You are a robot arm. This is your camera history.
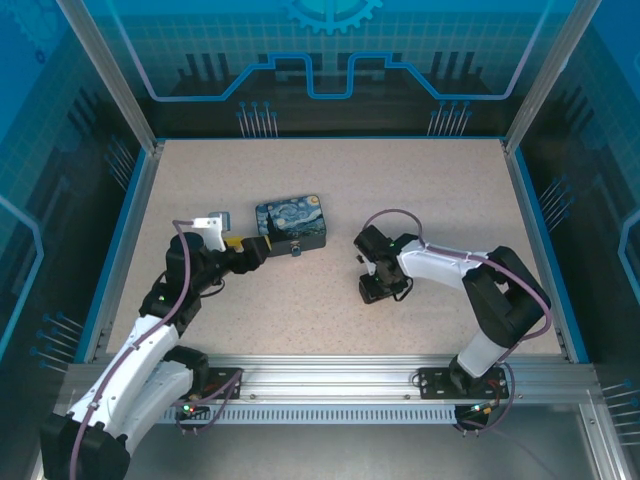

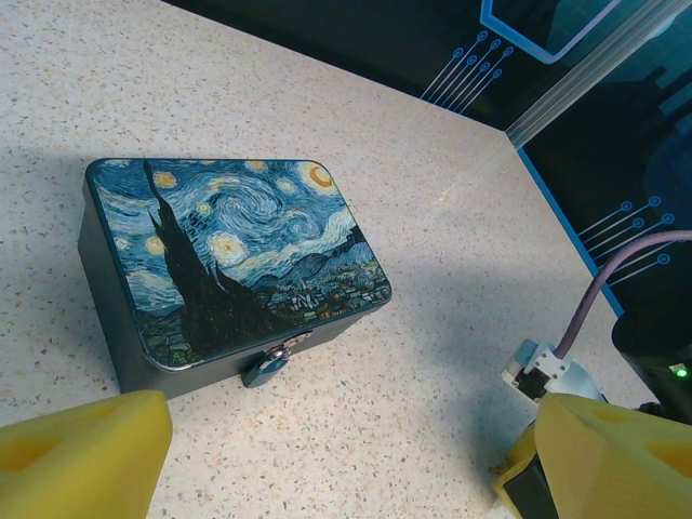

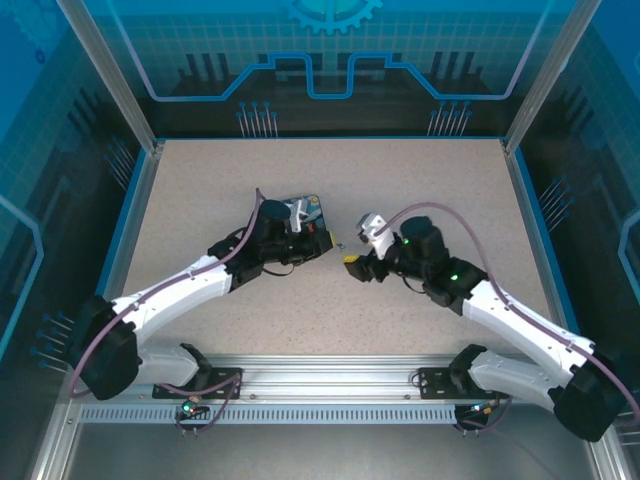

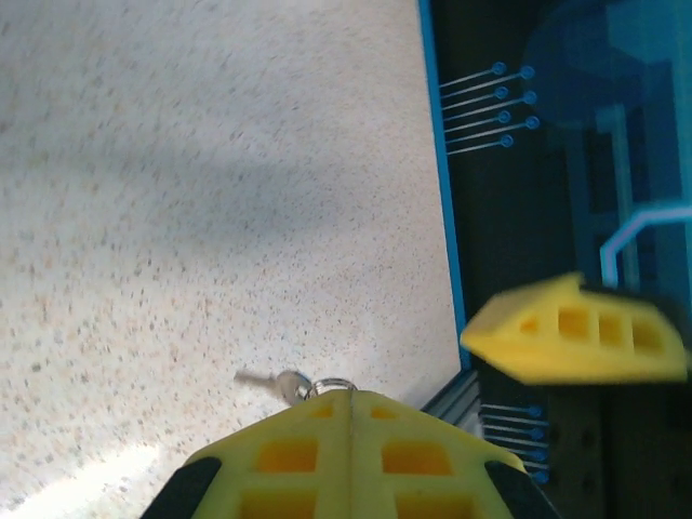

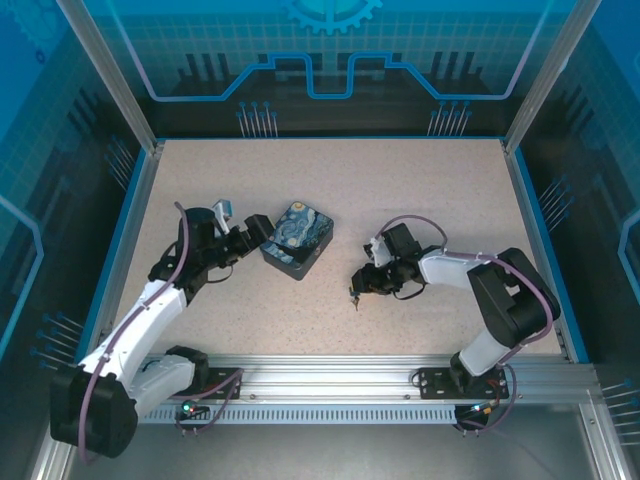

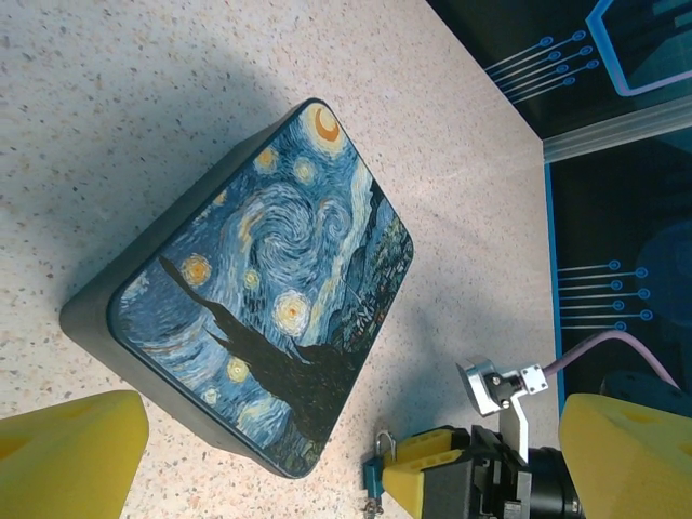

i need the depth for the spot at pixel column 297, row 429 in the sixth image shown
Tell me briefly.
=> Maybe 8.0 inches.
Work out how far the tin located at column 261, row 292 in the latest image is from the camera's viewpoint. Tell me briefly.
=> Roughly 7.8 inches.
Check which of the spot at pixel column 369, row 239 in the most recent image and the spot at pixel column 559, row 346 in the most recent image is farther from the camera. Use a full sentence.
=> That would be the spot at pixel column 559, row 346 in the most recent image.
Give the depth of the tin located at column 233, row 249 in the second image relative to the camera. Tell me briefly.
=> About 9.8 inches.
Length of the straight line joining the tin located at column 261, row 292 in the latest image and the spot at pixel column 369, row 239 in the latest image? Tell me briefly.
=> They're about 3.5 inches apart.
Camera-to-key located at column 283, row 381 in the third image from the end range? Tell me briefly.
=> Roughly 13.7 inches from the viewpoint.
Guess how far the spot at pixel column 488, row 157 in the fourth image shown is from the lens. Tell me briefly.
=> Close to 26.0 inches.
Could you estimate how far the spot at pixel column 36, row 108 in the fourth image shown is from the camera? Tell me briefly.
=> It's about 8.6 inches away.
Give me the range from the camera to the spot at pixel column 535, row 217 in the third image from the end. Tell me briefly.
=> Around 24.8 inches.
